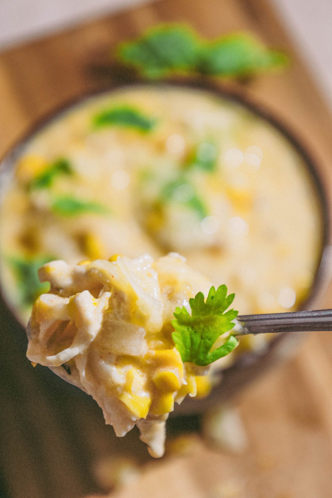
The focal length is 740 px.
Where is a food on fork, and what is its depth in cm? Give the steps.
Pixel: (131, 335)
Edge pixels: (33, 309), (224, 356)
Size in pixels = √((224 − 33)² + (356 − 309)²) = 197 px
Actual size ≈ 5.6 cm
Depth = focal length × actual size / size in pixels = 740 × 5.6 / 197 = 21.0 cm
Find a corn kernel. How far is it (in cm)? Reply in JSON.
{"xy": [168, 359], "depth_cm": 21.0}
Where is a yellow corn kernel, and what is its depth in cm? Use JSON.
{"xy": [136, 404], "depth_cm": 20.9}
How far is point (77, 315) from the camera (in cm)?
20.8
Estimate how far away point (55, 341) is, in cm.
21.5
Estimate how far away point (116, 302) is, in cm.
21.2
